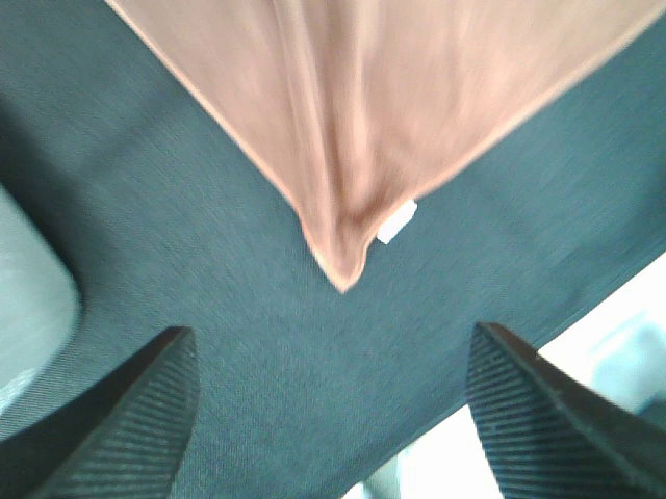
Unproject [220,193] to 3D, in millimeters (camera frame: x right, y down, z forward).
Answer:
(-77, -23, 357)

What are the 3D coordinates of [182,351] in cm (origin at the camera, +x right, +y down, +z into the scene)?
(-3.1, 2.6, 10.7)

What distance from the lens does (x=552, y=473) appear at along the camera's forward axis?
82 mm

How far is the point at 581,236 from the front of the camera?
0.361m

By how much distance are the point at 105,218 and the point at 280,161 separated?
0.128 meters

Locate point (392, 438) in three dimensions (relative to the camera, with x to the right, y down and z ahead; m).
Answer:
(0.045, 0.154, 0.376)

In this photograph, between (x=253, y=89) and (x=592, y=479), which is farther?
(x=253, y=89)

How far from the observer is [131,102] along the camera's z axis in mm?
351

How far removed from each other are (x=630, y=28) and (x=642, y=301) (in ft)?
0.620

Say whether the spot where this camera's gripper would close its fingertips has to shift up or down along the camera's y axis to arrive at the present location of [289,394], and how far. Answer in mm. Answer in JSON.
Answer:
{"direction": "down", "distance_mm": 89}

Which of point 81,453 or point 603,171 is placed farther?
point 603,171

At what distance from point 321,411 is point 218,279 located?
4.75 inches

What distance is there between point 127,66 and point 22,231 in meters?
0.127

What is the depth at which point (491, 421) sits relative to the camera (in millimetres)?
107

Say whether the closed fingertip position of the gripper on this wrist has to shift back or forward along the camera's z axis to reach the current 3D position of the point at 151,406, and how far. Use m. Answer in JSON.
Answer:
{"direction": "back", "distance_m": 0.028}

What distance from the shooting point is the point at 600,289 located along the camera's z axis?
0.367 m

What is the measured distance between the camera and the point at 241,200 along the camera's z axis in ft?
1.172

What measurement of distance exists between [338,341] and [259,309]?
0.061 m

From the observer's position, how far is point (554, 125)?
353 mm

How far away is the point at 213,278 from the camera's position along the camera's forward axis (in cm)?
36.3

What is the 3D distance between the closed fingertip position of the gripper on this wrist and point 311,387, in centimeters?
26.3

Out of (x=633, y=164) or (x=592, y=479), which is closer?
(x=592, y=479)

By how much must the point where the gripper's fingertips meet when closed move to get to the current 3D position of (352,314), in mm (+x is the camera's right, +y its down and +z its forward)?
(15, 31, 244)

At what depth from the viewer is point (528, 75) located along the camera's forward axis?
348 mm

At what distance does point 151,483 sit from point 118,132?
30.5 cm
